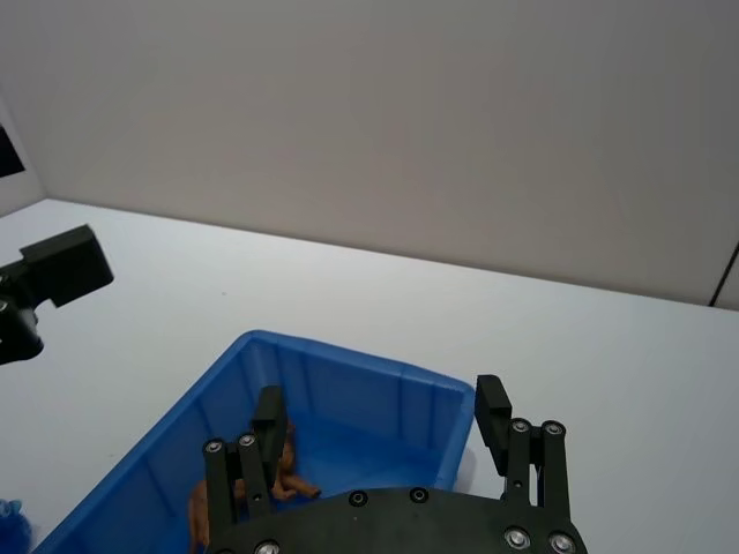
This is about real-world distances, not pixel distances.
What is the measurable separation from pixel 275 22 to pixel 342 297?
30.2 centimetres

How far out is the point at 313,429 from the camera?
35.2cm

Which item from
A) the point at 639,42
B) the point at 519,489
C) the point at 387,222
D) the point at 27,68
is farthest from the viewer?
the point at 27,68

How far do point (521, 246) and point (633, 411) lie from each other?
0.21 metres

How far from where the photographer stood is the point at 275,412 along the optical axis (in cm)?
16.0

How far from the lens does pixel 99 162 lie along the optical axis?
0.68m

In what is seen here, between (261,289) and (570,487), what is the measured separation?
36.1 centimetres

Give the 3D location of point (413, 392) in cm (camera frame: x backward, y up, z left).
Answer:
(-30.9, -7.8, -3.1)

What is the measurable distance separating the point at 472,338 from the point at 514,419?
290 millimetres

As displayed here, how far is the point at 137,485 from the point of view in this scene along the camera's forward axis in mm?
260

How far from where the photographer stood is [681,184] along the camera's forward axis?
420mm

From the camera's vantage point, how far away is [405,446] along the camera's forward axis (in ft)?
1.11

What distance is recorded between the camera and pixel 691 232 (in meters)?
0.44

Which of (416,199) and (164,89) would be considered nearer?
(416,199)

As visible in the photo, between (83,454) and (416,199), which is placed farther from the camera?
(416,199)

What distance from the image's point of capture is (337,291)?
512 millimetres

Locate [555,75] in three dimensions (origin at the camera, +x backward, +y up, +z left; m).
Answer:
(-0.412, 0.185, -0.172)

